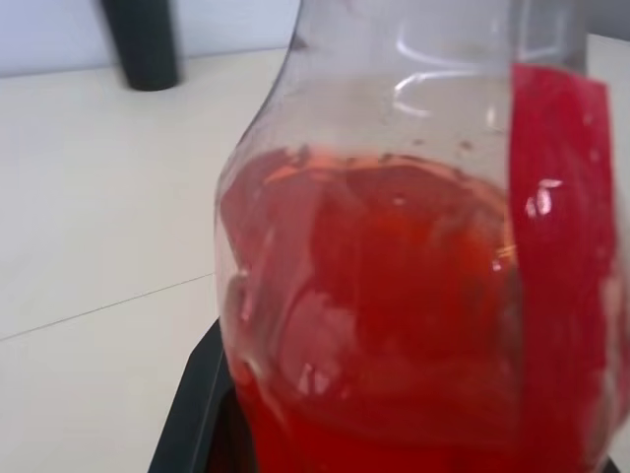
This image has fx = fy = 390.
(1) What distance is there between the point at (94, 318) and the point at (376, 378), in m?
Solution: Around 0.163 meters.
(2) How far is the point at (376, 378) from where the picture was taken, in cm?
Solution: Around 7.2 centimeters.
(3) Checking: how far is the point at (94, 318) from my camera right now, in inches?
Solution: Around 7.3 inches.
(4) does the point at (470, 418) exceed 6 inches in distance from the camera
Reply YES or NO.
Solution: NO.
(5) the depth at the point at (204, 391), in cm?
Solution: Around 6.4 centimeters.
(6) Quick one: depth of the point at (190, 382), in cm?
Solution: Around 6.8 centimeters.
